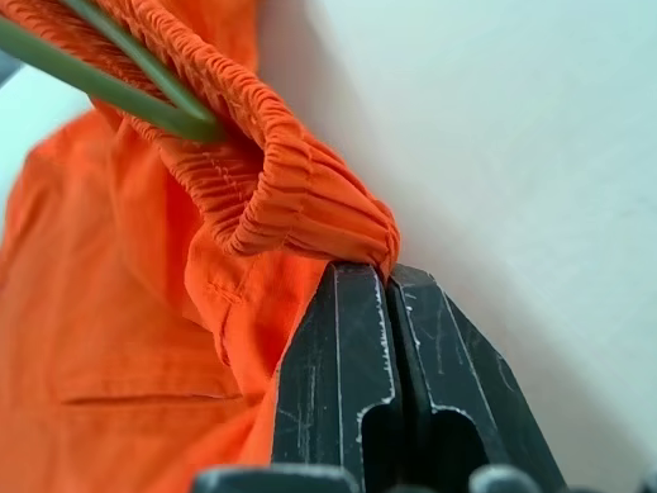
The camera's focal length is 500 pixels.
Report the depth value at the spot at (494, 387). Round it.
6 cm
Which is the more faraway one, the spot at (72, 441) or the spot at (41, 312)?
the spot at (41, 312)
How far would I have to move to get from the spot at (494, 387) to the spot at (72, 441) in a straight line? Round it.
17 cm
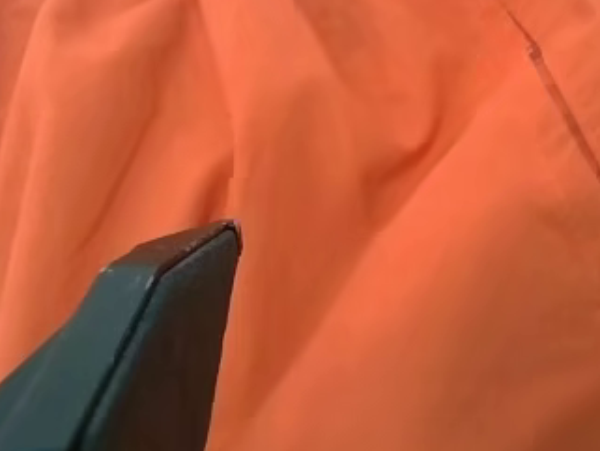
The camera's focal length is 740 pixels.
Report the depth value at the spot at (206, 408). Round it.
9 cm
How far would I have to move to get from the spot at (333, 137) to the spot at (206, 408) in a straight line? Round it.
8 cm
